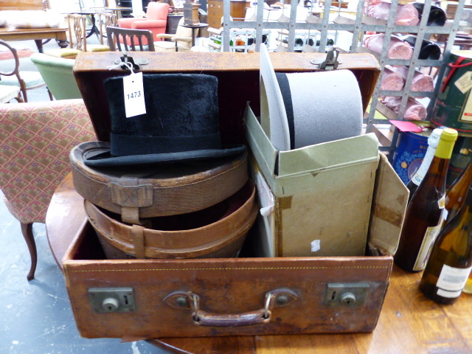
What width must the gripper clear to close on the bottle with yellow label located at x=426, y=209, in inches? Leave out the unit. 2.7
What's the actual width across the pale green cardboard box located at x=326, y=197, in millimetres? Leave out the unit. 286
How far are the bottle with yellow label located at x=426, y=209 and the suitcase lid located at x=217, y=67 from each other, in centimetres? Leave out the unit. 51.5
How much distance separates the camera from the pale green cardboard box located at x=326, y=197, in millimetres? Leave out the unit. 864
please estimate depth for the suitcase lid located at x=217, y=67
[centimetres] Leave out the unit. 98.4
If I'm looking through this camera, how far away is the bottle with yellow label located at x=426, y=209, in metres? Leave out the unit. 0.973
